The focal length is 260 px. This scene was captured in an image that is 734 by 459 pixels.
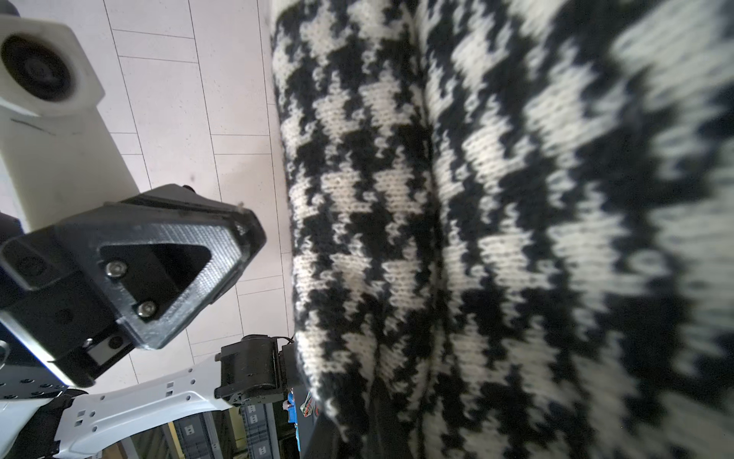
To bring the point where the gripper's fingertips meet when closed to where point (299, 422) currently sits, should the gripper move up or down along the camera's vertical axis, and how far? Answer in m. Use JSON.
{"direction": "down", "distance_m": 0.262}

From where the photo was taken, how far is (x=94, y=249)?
0.375 ft

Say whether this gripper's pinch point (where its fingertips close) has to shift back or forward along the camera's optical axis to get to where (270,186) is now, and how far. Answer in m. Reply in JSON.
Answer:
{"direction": "forward", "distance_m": 0.553}

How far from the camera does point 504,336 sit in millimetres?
74

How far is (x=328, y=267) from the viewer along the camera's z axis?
0.079 m

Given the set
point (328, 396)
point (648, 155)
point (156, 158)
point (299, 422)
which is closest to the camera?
point (648, 155)

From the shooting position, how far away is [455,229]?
82 millimetres

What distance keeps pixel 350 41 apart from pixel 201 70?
618 millimetres

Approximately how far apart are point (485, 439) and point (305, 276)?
73mm

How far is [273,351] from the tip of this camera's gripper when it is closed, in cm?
37.9

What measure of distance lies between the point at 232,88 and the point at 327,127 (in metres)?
0.620

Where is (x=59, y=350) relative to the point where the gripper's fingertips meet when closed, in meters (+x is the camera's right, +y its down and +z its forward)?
(-0.134, -0.004, 0.019)

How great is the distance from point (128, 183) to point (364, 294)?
157mm

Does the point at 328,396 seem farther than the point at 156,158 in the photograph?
No

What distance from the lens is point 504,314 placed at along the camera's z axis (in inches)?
2.87

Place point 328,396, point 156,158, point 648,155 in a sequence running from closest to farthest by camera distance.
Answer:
1. point 648,155
2. point 328,396
3. point 156,158

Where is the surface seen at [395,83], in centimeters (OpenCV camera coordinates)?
(1.3, -5.0, 9.0)

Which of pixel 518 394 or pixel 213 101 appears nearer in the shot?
pixel 518 394

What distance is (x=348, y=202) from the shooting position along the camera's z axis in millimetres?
79

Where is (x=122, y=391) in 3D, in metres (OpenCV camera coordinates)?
(-0.321, 0.195, 0.347)

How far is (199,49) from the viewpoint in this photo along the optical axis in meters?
0.531

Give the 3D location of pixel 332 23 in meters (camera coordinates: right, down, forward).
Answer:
(-0.009, -0.064, 0.083)

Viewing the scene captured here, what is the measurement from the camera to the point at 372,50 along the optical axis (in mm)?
89

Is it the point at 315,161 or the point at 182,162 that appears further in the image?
the point at 182,162

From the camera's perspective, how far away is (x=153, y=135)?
54.7cm

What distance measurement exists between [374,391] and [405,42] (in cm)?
10.1

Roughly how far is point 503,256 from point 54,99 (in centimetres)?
19.2
